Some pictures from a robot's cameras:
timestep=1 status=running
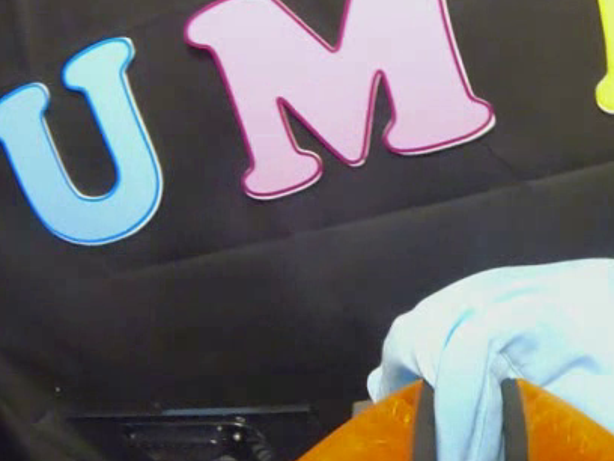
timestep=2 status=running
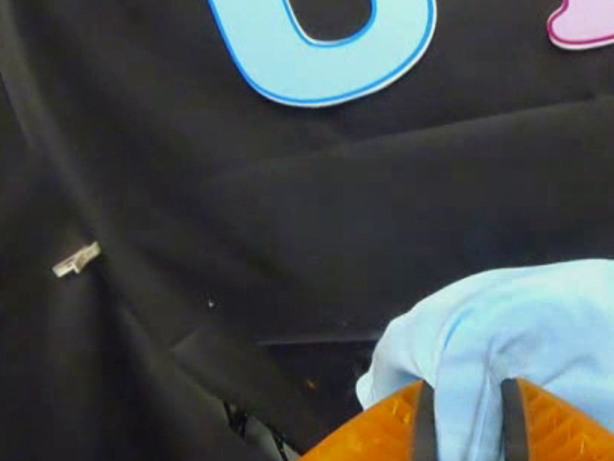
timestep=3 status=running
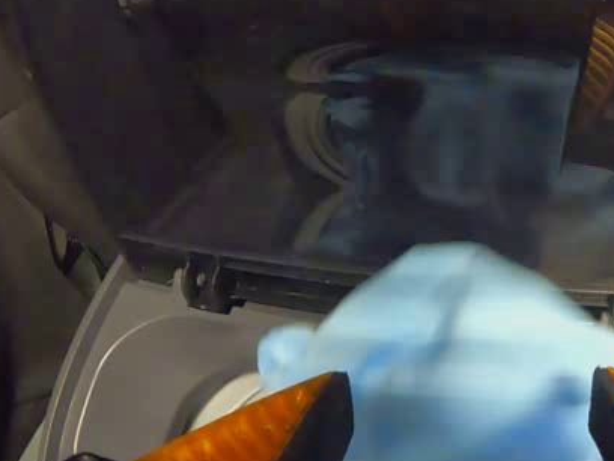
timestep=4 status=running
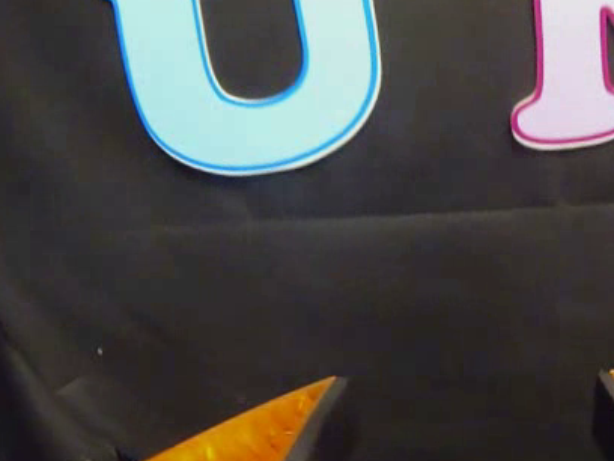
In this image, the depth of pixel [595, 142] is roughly 0.392 m.
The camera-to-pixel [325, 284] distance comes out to 0.551 m.
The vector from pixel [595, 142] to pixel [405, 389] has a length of 0.413 m.
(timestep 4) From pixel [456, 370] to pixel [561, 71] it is 0.408 m.
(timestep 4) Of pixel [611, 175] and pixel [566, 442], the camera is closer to pixel [611, 175].
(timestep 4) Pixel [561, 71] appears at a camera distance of 0.374 m.
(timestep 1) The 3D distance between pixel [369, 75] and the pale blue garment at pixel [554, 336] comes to 0.549 m.
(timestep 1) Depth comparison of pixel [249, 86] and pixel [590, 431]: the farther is pixel [249, 86].
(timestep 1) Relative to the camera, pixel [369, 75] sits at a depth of 0.616 m.
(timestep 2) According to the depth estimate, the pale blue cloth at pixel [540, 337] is 0.136 m from the camera.
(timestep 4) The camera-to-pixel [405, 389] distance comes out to 0.595 m.
